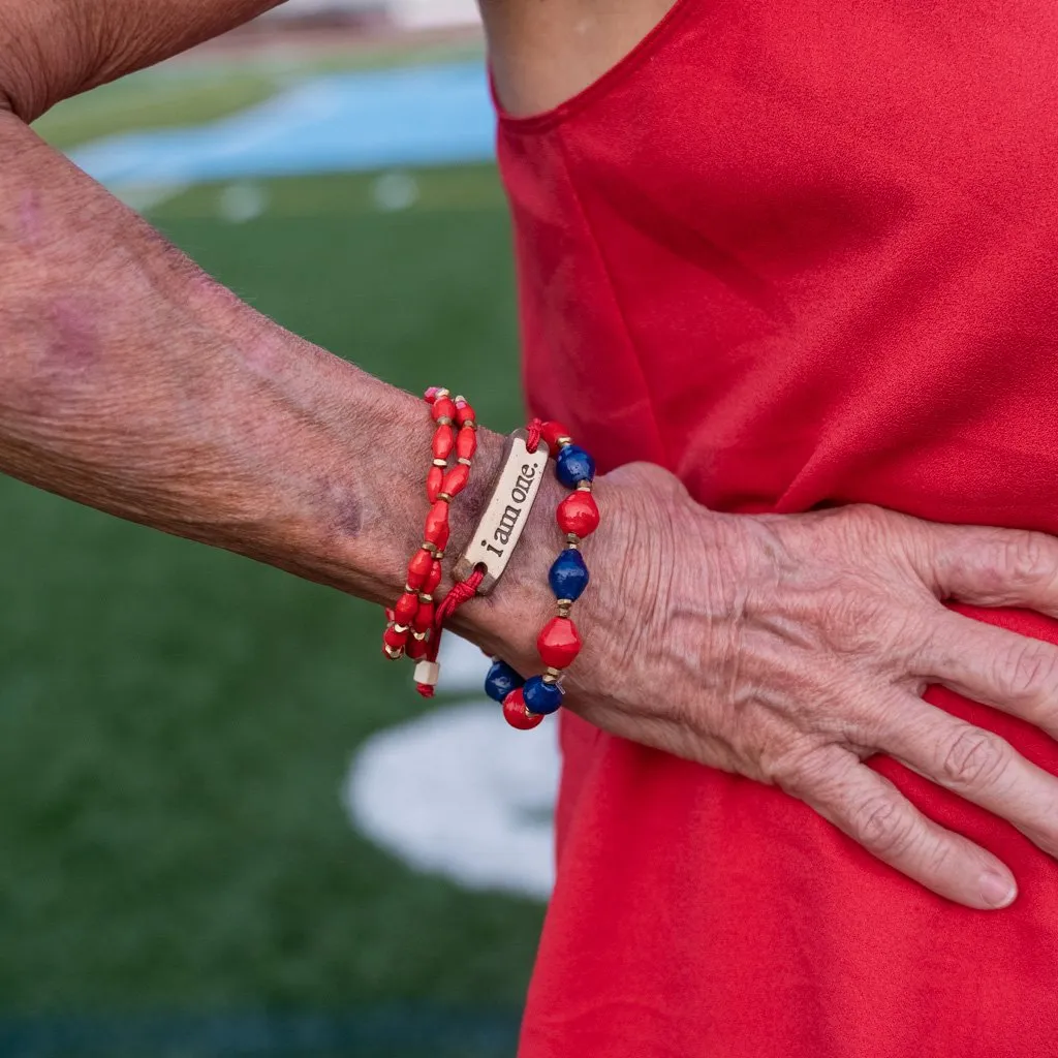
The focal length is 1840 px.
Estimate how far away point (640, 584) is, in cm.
51.5
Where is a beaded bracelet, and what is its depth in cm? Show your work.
Position in the image: (563, 587)
Opposite edges: (527, 729), (582, 449)
Span in pixels = sqrt((582 - 527)^2 + (729 - 449)^2) = 285 px
True span ≈ 7.8 cm
Depth = focal length * true span / span in pixels = 1840 * 7.8 / 285 = 50.4 cm
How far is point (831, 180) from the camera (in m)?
0.480
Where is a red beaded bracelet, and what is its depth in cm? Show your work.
Position in the image: (437, 526)
Opposite edges: (399, 657), (460, 397)
Span in pixels = sqrt((460 - 399)^2 + (657 - 397)^2) = 267 px
True span ≈ 7.1 cm
Depth = focal length * true span / span in pixels = 1840 * 7.1 / 267 = 48.9 cm
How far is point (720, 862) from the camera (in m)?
0.512
